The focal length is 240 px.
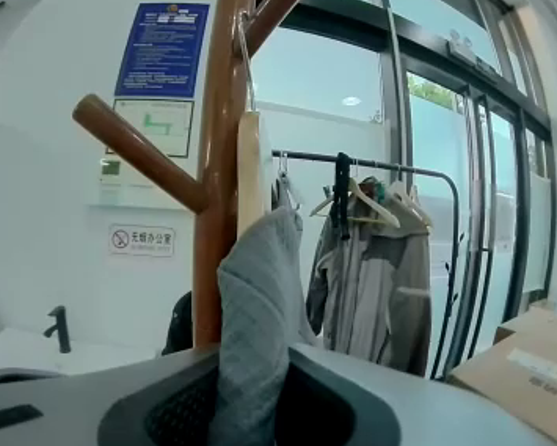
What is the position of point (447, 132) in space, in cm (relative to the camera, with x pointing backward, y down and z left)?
(-144.1, -62.8, -120.5)

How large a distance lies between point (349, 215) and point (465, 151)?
55.02 inches

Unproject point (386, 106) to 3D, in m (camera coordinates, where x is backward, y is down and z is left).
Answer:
(-1.300, -0.704, -0.665)

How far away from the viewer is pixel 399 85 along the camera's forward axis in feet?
4.039

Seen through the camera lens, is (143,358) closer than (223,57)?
No

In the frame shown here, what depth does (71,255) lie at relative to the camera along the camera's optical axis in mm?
685

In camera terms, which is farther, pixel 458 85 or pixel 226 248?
pixel 458 85

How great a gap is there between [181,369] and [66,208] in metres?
0.945

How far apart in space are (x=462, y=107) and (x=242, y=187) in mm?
2155

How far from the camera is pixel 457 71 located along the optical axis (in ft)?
4.610

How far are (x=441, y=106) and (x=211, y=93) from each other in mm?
1914

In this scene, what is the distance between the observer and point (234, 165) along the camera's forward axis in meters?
0.143

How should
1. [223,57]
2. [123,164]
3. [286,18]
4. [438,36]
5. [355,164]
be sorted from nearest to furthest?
[223,57]
[123,164]
[355,164]
[286,18]
[438,36]

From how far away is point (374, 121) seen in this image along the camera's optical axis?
51.61 inches

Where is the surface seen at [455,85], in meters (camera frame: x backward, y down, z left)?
(-1.431, -1.022, -1.356)

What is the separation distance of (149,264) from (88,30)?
0.987 meters

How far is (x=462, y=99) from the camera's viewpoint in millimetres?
1478

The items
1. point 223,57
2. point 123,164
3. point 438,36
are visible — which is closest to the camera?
point 223,57

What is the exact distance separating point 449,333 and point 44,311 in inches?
95.28

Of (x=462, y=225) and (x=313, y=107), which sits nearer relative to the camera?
(x=313, y=107)

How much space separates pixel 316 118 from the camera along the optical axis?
121.1cm

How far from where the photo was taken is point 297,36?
119.9 centimetres

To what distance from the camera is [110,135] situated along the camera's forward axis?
0.098 metres
